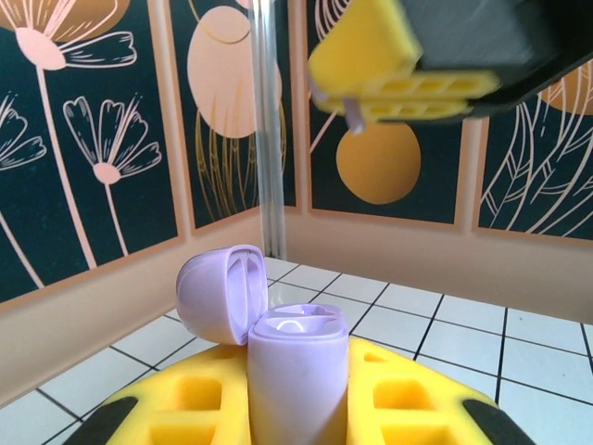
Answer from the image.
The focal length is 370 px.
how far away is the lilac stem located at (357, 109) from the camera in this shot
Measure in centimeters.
That's 14.0cm.

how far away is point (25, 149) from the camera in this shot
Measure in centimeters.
That's 44.9cm.

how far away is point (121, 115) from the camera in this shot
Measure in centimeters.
That's 55.3cm.

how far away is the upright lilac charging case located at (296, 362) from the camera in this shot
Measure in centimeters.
That's 6.4cm.

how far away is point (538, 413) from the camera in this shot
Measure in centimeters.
That's 39.5cm.

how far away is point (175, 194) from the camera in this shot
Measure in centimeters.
That's 65.8cm.

